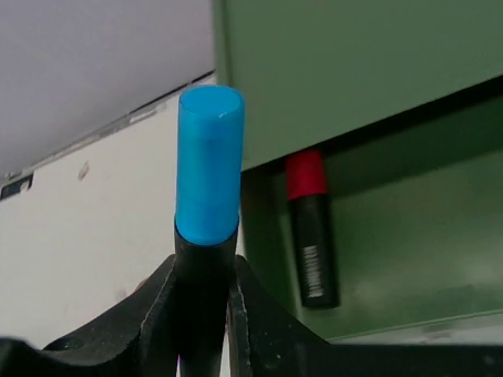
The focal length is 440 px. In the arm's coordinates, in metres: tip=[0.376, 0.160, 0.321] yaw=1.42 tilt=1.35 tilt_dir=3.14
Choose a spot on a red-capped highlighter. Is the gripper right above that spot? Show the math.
Red-capped highlighter: at (311, 223)
Spot straight below the gripper: (356, 329)
Error right in the picture ~ -0.016 m
Error up in the picture ~ 0.068 m
Picture right, in the arm's axes = (cos(yaw), sin(yaw)) = (cos(1.42), sin(1.42)) = (0.150, 0.989)
Picture up, in the arm's axes = (-sin(yaw), cos(yaw)) = (-0.989, 0.150)
Move = error right * picture right + error up * picture up = -0.016 * (0.150, 0.989) + 0.068 * (-0.989, 0.150) = (-0.070, -0.006) m
Target = tip + move = (0.376, 0.160) + (-0.070, -0.006) = (0.306, 0.154) m
Length of the move = sqrt((-0.070)**2 + (-0.006)**2) = 0.070 m
Lined up (within 0.02 m)? 0.070 >= 0.02, so no
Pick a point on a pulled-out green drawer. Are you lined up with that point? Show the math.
Pulled-out green drawer: at (445, 223)
Spot straight below the gripper: (356, 329)
Error right in the picture ~ 0.061 m
Error up in the picture ~ 0.055 m
Picture right, in the arm's axes = (cos(yaw), sin(yaw)) = (cos(1.42), sin(1.42)) = (0.150, 0.989)
Picture up, in the arm's axes = (-sin(yaw), cos(yaw)) = (-0.989, 0.150)
Move = error right * picture right + error up * picture up = 0.061 * (0.150, 0.989) + 0.055 * (-0.989, 0.150) = (-0.045, 0.069) m
Target = tip + move = (0.376, 0.160) + (-0.045, 0.069) = (0.331, 0.229) m
Length of the move = sqrt((-0.045)**2 + 0.069**2) = 0.082 m
Lined up (within 0.02 m)? 0.082 >= 0.02, so no
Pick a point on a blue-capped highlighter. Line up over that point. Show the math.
Blue-capped highlighter: at (207, 167)
Spot straight below the gripper: (356, 329)
Error right in the picture ~ 0.036 m (as if seen from straight overhead; perspective puts the point's pixel left of the landing spot)
Error up in the picture ~ 0.003 m
Picture right, in the arm's axes = (cos(yaw), sin(yaw)) = (cos(1.42), sin(1.42)) = (0.150, 0.989)
Picture up, in the arm's axes = (-sin(yaw), cos(yaw)) = (-0.989, 0.150)
Move = error right * picture right + error up * picture up = 0.036 * (0.150, 0.989) + 0.003 * (-0.989, 0.150) = (0.002, 0.036) m
Target = tip + move = (0.376, 0.160) + (0.002, 0.036) = (0.378, 0.196) m
Length of the move = sqrt(0.002**2 + 0.036**2) = 0.036 m
Already lined up (within 0.02 m)? 0.036 >= 0.02, so no
